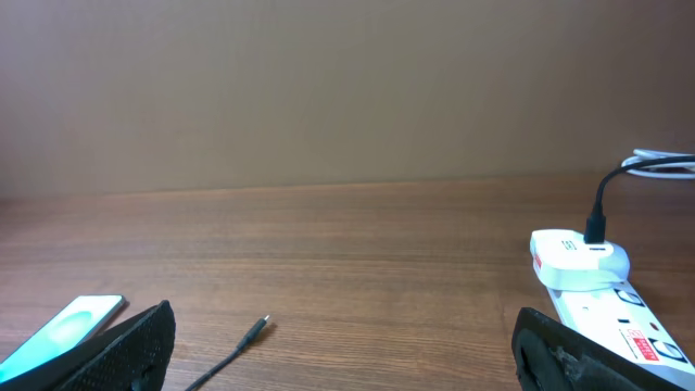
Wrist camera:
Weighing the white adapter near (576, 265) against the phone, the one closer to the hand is the white adapter.
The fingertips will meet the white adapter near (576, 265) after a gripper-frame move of 19.5 cm to the right, 10.6 cm down and 17.3 cm forward.
